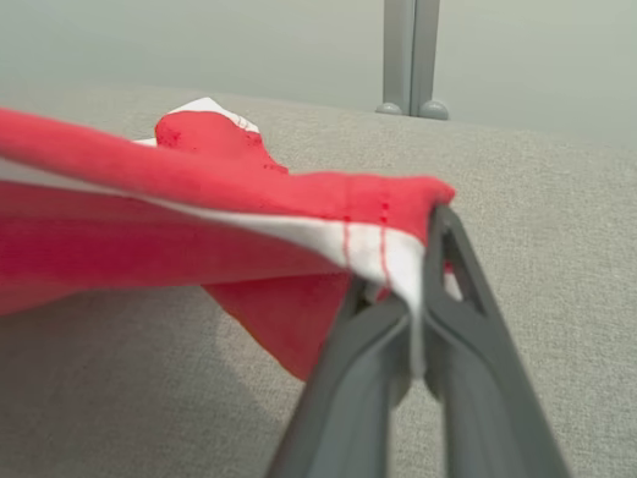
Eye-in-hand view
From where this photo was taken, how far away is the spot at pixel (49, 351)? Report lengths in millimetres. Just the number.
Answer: 276
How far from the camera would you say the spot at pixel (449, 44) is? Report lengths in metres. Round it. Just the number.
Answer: 0.72
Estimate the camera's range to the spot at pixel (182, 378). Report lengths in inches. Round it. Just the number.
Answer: 10
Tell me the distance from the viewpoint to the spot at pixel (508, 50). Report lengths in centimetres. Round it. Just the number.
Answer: 70
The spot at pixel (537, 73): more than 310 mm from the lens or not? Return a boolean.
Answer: True
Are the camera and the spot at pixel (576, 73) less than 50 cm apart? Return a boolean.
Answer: False
